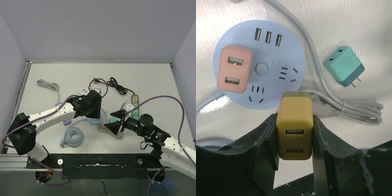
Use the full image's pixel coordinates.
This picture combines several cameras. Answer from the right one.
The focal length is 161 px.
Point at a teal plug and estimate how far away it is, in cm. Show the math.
Pixel: (344, 65)
Opposite edges: (332, 53), (356, 78)
Span in pixels = √((356 − 332)² + (78 − 53)²) = 35 px
Real span ≈ 5.0 cm
Distance = focal length × real span ÷ span in pixels = 161 × 5.0 ÷ 35 = 23.0 cm
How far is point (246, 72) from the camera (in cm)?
14.4
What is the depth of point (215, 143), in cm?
22.3
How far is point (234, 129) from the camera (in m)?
0.24
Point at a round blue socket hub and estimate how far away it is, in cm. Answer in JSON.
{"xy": [260, 67], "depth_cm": 18.8}
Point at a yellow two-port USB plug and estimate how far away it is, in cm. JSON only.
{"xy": [294, 125], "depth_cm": 10.9}
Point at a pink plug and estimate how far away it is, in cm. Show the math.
Pixel: (234, 68)
Opposite edges: (231, 91), (237, 45)
Span in pixels = √((237 − 231)² + (91 − 45)²) = 46 px
Real span ≈ 4.1 cm
Distance = focal length × real span ÷ span in pixels = 161 × 4.1 ÷ 46 = 14.3 cm
